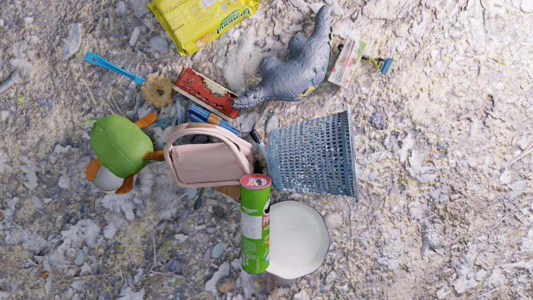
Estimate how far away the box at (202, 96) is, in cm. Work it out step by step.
Edges: (178, 76), (239, 112)
Real size across the view ~ 17.3 cm
Size in pixels = sqrt((239 - 178)**2 + (112 - 76)**2) = 71 px
Focal length ~ 380 px
Depth = focal length * real size / size in pixels = 380 * 17.3 / 71 = 92.6 cm
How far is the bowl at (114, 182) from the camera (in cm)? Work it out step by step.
Edges: (97, 171), (135, 181)
Real size across the view ~ 10.0 cm
Size in pixels = sqrt((135 - 97)**2 + (181 - 171)**2) = 39 px
Depth = focal length * real size / size in pixels = 380 * 10.0 / 39 = 97.4 cm
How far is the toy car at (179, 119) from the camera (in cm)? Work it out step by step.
Edges: (180, 93), (179, 144)
Real size across the view ~ 12.8 cm
Size in pixels = sqrt((180 - 179)**2 + (144 - 93)**2) = 51 px
Depth = focal length * real size / size in pixels = 380 * 12.8 / 51 = 95.4 cm
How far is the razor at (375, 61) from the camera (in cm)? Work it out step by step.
Edges: (337, 48), (393, 64)
Real size across the view ~ 14.5 cm
Size in pixels = sqrt((393 - 337)**2 + (64 - 48)**2) = 58 px
Depth = focal length * real size / size in pixels = 380 * 14.5 / 58 = 95.0 cm
